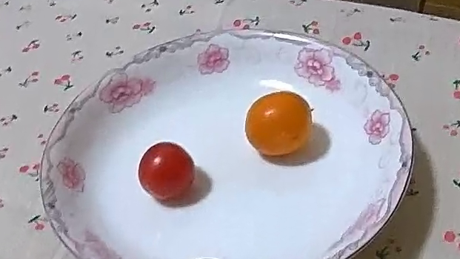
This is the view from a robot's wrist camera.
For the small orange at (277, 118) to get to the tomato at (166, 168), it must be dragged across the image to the left.
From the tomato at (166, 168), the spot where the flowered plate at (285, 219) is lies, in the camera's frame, 0.06 metres right, 0.02 metres down and 0.01 metres back.
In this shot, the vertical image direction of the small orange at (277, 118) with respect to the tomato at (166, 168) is up.
